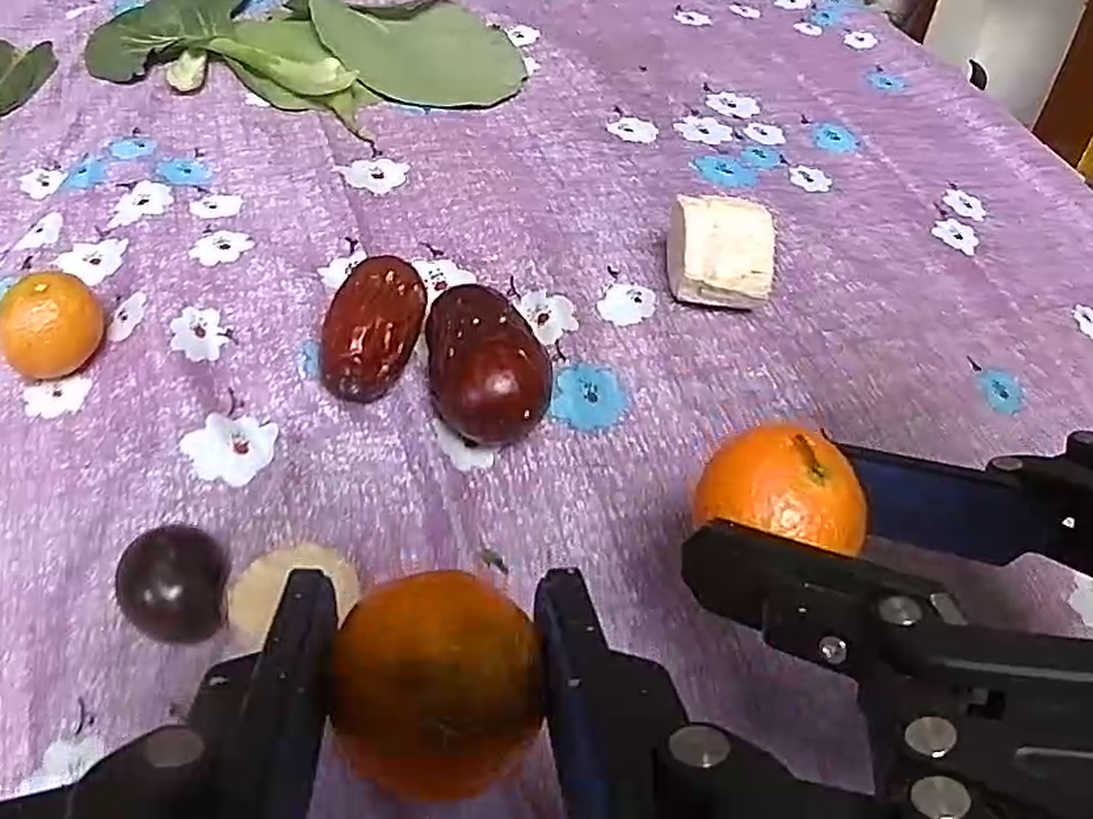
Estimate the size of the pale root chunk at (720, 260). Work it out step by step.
Actual size ≈ 3.6 cm
Edge pixels: (716, 309), (727, 196)
Size in the image = √((727 - 716)² + (309 - 196)²) = 114 px
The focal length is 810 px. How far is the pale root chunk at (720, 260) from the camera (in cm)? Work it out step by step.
Depth = focal length · actual size / size in the image = 810 · 3.6 / 114 = 25.6 cm
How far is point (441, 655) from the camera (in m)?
0.101
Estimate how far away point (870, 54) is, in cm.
40.6
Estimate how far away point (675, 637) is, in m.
0.184
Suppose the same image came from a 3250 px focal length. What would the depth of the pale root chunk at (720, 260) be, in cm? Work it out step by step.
Depth = focal length · actual size / size in the image = 3250 · 3.6 / 114 = 102.6 cm
